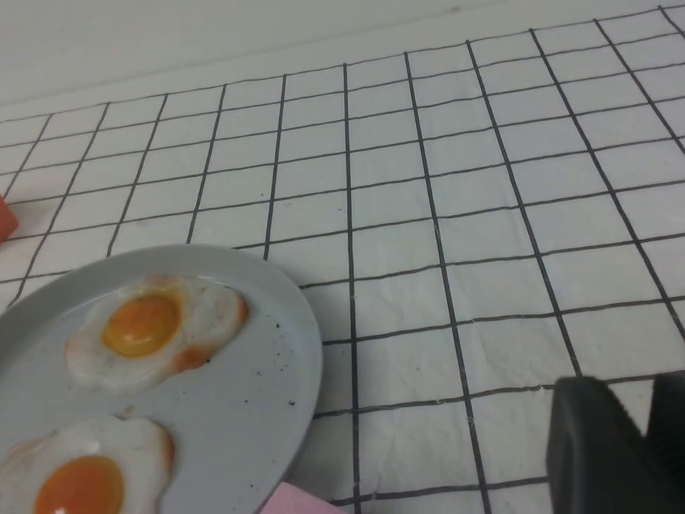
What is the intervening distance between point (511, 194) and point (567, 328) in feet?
0.325

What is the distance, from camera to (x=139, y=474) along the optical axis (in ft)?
0.861

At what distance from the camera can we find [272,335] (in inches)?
12.18

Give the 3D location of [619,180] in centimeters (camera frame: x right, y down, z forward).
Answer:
(14.9, -4.1, 34.6)

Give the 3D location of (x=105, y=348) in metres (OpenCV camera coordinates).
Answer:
(-0.114, 0.044, 0.318)

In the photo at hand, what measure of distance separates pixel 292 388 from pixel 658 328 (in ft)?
0.523

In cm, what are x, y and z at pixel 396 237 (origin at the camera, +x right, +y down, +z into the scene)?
(2.9, -1.1, 34.8)

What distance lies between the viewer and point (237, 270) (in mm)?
336

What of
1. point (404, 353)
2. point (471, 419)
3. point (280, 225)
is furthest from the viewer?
point (280, 225)

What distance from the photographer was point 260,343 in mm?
307

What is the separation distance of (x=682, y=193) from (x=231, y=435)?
0.252 metres

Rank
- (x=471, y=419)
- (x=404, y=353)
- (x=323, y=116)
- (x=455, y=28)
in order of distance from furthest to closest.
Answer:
1. (x=455, y=28)
2. (x=323, y=116)
3. (x=404, y=353)
4. (x=471, y=419)

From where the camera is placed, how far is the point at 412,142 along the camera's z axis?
16.19 inches

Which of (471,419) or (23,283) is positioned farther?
(23,283)

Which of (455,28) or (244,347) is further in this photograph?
(455,28)

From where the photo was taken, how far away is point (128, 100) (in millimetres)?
531

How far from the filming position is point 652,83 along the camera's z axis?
408 millimetres

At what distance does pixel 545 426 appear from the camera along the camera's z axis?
0.815ft

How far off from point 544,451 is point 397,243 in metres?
0.139

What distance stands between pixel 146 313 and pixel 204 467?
0.091 metres

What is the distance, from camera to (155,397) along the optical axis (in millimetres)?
297

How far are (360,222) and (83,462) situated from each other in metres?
0.182

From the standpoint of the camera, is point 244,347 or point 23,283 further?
point 23,283
